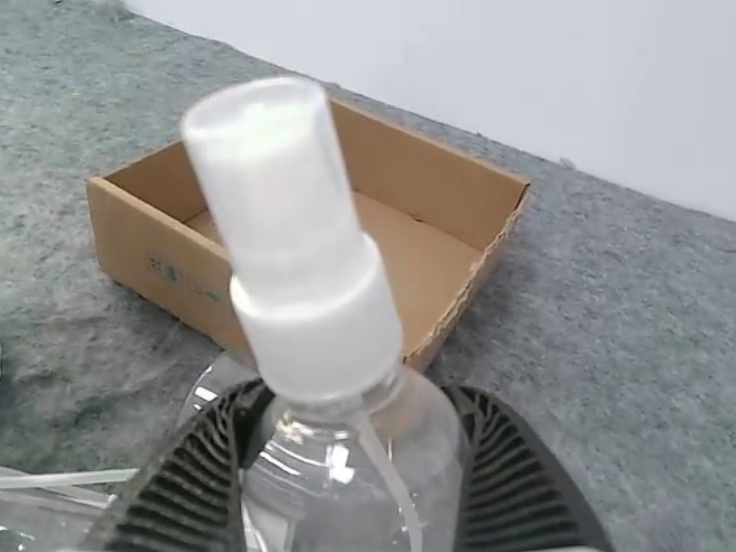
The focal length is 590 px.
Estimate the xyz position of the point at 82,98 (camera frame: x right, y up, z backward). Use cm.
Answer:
(-19.3, 12.1, -40.6)

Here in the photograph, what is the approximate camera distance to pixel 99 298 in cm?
27.9

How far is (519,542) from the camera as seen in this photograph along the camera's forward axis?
3.19 inches

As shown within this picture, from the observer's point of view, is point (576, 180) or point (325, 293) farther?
point (576, 180)

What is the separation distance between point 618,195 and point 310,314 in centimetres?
39.5

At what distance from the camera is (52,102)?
39.7 cm

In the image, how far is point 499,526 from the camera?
8.4 centimetres

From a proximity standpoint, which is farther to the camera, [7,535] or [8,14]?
[8,14]

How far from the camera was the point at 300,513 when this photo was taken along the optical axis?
0.336 feet

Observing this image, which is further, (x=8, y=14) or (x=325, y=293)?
(x=8, y=14)

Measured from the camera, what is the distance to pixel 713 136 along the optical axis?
39.9cm

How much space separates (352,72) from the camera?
481 millimetres

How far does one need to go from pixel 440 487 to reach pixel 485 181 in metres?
0.252

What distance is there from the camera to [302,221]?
3.08 inches

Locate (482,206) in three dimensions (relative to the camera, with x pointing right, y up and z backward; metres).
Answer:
(0.067, 0.041, -0.340)

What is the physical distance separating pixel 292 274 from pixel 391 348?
0.024 m

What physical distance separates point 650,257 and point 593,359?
116 mm

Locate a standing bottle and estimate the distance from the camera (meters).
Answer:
[352,466], 0.102 meters
